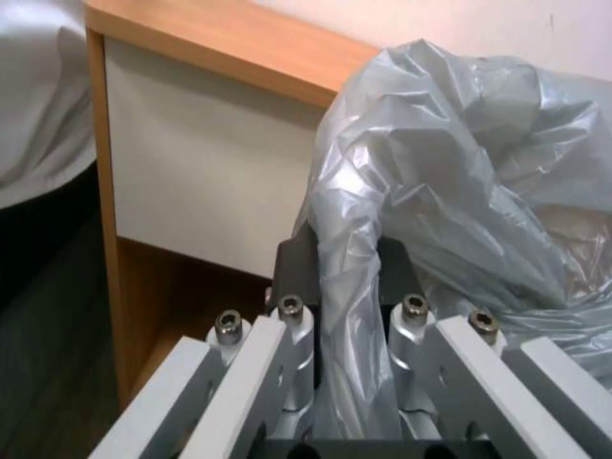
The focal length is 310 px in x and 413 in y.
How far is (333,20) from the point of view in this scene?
0.510 meters

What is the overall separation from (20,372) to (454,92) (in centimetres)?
54.6

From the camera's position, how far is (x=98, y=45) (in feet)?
0.740

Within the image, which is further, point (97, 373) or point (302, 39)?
point (97, 373)

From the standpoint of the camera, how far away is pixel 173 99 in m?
0.242

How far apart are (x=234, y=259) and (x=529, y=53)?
0.563 m

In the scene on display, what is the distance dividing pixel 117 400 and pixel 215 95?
1.407 feet

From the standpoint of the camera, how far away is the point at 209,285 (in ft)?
1.965

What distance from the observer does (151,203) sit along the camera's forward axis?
281mm

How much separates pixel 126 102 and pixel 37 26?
10.3cm

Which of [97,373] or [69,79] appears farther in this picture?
[97,373]

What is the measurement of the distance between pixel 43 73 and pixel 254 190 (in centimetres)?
20.3

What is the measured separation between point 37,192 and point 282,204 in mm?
230

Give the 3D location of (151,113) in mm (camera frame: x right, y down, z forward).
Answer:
(-124, -69, 248)

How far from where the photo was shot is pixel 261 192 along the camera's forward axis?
0.274 m

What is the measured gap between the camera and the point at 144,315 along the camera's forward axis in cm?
43.1

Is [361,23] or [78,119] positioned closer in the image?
[78,119]

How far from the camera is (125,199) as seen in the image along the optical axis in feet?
0.922

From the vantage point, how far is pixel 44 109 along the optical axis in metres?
0.280

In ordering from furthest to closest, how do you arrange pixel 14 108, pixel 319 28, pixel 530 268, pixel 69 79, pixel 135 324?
pixel 319 28, pixel 135 324, pixel 69 79, pixel 14 108, pixel 530 268

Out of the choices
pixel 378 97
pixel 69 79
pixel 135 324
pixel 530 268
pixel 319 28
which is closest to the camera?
pixel 378 97

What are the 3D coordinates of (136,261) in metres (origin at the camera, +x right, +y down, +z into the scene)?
(-0.202, 0.028, 0.369)

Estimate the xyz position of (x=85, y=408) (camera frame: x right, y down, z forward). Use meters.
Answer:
(-0.333, 0.202, 0.462)
